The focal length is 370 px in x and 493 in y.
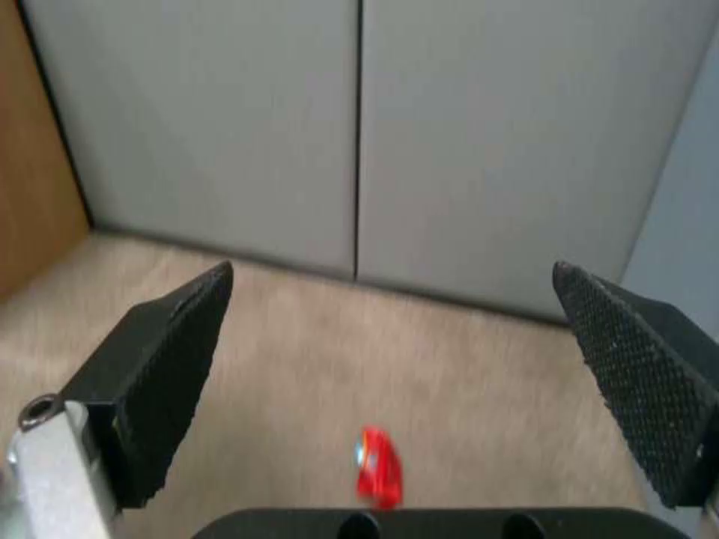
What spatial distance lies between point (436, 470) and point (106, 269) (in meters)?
0.62

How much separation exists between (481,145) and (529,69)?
87mm

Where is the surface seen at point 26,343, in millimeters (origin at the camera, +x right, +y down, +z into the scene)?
(-499, 81, 538)

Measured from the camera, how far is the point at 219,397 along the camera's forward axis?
0.49 metres

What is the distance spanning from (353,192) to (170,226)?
387mm

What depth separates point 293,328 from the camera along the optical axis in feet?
1.88

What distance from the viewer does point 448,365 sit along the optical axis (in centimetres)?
53.1

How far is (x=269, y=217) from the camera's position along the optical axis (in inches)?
25.13

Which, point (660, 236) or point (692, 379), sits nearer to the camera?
point (692, 379)

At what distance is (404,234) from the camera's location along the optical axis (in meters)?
0.58

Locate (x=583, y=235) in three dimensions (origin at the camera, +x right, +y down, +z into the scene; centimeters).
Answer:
(31.1, -3.8, 50.7)

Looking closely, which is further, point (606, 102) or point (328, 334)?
point (328, 334)

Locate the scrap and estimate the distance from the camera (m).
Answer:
(378,465), 0.425 m

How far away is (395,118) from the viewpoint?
500mm

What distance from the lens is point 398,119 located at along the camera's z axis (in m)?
0.50

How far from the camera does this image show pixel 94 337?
0.55m

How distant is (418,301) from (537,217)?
209mm

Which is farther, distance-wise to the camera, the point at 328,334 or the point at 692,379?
the point at 328,334
